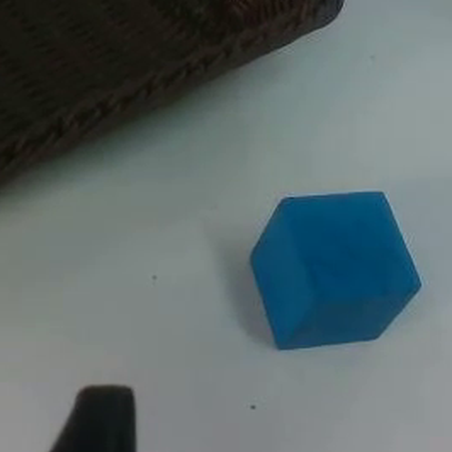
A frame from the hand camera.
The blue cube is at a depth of 42.7 centimeters.
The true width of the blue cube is 6.9 centimeters.
